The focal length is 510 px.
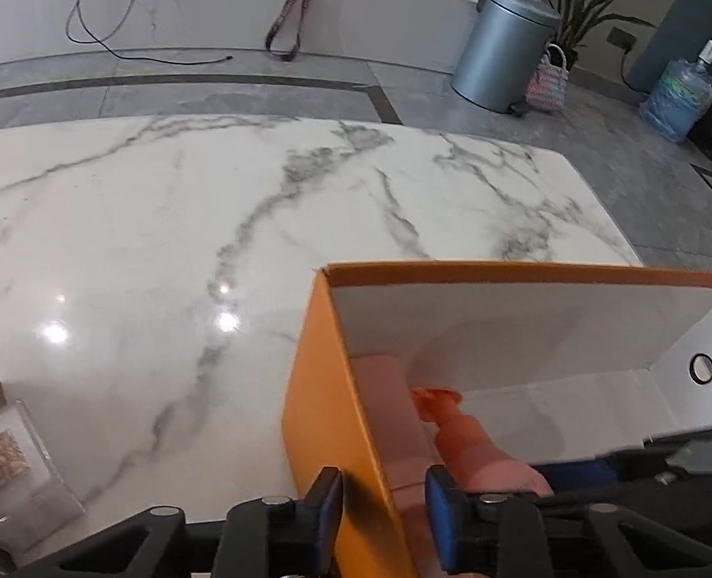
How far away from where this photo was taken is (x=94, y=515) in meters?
0.205

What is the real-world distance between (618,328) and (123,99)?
1.289 m

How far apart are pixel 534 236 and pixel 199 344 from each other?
0.306 m

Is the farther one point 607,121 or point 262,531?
point 607,121

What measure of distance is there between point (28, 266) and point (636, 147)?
217.7 cm

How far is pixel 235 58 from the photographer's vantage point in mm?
1435

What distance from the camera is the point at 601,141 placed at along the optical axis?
1750mm

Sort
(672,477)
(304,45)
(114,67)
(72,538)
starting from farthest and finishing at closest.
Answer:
(304,45) > (114,67) > (72,538) > (672,477)

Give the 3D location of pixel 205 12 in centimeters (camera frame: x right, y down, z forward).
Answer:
(-46.2, -85.5, 134.7)

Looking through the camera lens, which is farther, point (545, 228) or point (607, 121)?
point (607, 121)

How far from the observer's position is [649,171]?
172.6 centimetres

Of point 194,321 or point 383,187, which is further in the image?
point 383,187

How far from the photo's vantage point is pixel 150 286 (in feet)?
0.992

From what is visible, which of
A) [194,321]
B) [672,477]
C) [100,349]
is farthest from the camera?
[194,321]

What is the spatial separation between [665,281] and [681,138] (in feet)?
8.211

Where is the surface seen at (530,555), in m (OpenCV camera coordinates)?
(0.029, 0.043, 0.072)

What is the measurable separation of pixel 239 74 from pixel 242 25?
0.206 metres

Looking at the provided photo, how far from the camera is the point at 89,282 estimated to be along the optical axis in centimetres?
29.3

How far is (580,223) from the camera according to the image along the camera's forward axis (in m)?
0.482

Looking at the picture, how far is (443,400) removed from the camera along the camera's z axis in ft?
0.848

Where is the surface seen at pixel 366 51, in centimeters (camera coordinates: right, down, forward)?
(2.5, -80.7, 159.5)

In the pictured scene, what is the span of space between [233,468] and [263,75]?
1374 millimetres

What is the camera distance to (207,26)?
1385 mm
